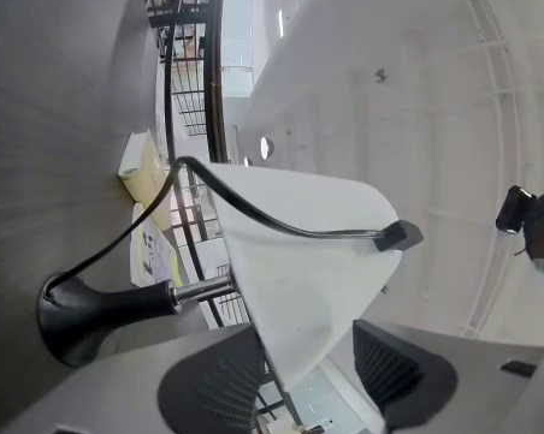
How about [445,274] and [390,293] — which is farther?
[390,293]

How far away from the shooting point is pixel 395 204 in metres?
2.191

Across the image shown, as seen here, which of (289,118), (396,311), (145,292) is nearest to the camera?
(145,292)

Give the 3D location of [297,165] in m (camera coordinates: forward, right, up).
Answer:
(3.949, 0.555, 1.156)

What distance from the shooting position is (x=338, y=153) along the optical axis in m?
2.898

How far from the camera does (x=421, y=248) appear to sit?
1.909m

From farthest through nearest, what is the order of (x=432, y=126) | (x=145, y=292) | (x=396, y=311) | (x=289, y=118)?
(x=289, y=118) > (x=396, y=311) > (x=432, y=126) > (x=145, y=292)

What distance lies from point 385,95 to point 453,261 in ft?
7.653

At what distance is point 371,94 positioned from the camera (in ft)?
6.862

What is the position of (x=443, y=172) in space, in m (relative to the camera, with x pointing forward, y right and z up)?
(1.527, 1.926, 0.571)

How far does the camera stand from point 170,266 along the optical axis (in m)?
0.494

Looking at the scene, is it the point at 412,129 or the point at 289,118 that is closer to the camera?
the point at 412,129

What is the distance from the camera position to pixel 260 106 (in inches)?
183.56

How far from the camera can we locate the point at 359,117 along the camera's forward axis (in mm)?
2369

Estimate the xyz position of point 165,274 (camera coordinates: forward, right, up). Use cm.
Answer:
(43.4, -28.1, -14.4)

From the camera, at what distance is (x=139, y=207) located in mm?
380

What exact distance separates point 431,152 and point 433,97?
0.649 metres

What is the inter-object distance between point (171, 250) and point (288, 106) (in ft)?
13.452

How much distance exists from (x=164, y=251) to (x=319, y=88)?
356.2cm

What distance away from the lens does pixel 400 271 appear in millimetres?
2242

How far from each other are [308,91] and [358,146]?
1555mm

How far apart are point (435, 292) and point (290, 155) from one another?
12.551ft

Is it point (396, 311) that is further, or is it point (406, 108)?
point (396, 311)
